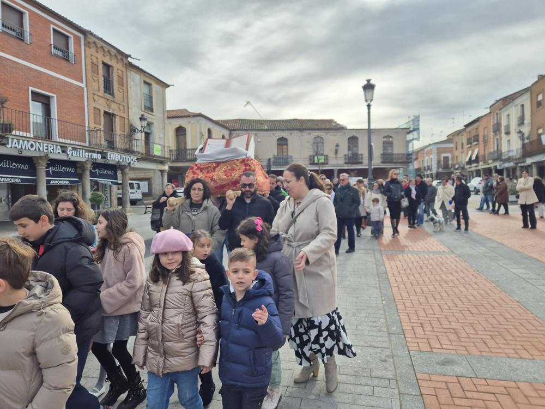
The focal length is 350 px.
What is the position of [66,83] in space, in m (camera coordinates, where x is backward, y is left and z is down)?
(-17.97, 10.65, -6.23)

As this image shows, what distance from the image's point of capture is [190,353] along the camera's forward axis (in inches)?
90.7

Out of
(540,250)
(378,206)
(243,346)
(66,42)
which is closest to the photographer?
(243,346)

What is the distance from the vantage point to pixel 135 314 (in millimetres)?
2805

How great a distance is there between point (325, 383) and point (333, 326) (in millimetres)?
535

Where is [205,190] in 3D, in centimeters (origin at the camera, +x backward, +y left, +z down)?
(-440, 85, -18)

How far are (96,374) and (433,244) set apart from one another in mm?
8342

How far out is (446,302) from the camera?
16.0 ft

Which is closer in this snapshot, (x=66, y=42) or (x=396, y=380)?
(x=396, y=380)

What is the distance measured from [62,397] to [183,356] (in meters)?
0.77

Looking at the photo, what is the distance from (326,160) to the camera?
4247 cm

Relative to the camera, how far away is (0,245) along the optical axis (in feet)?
5.25

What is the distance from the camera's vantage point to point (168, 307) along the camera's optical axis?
231 centimetres

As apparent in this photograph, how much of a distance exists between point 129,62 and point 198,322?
24.8m

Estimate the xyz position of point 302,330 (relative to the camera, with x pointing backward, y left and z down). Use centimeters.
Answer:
(-298, -25, 108)

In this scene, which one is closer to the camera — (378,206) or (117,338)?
(117,338)

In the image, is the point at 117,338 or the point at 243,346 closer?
the point at 243,346

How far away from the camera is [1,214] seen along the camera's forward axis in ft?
54.7

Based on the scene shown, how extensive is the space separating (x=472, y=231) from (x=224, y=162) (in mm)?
9275

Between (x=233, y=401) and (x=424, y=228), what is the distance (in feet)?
36.8

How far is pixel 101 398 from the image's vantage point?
112 inches

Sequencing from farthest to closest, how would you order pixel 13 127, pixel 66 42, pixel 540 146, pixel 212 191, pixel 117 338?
1. pixel 540 146
2. pixel 66 42
3. pixel 13 127
4. pixel 212 191
5. pixel 117 338

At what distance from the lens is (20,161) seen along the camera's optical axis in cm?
1480
